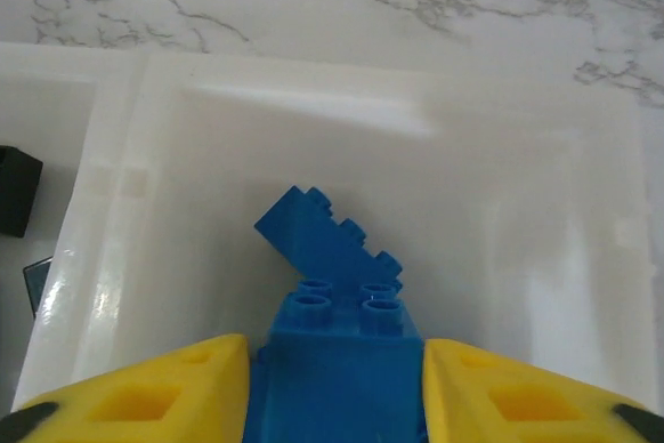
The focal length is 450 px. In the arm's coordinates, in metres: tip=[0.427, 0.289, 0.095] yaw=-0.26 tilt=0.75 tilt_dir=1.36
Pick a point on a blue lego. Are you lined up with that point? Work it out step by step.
Blue lego: pixel (337, 321)
Spot straight below the gripper: (336, 360)
Offset right in the picture ≈ 0.000 m
Offset up in the picture ≈ 0.008 m
Picture right, in the arm's axes = (cos(yaw), sin(yaw)) = (cos(-0.26), sin(-0.26)) = (0.966, -0.257)
Picture up, in the arm's axes = (-sin(yaw), cos(yaw)) = (0.257, 0.966)
Move = offset right · picture right + offset up · picture up = 0.000 · (0.966, -0.257) + 0.008 · (0.257, 0.966) = (0.002, 0.008) m
Target = tip + move = (0.427, 0.289) + (0.002, 0.008) = (0.429, 0.297) m
Length of the move = √(0.002² + 0.008²) = 0.008 m
Lined up (within 0.02 m)? 0.008 < 0.02, so yes
